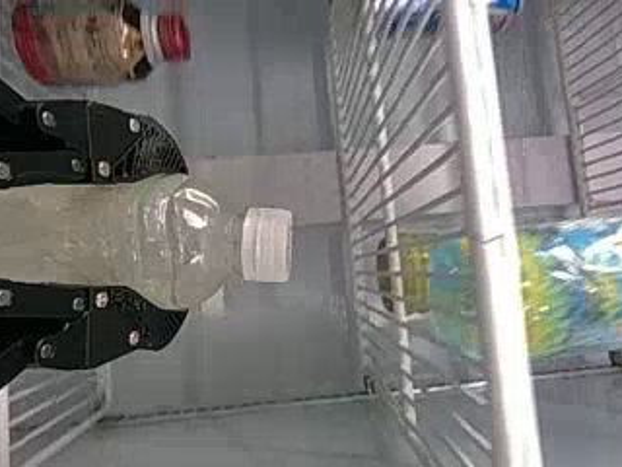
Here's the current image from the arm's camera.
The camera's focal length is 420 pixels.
width across the white cap near (269, 222): 1.8 centimetres
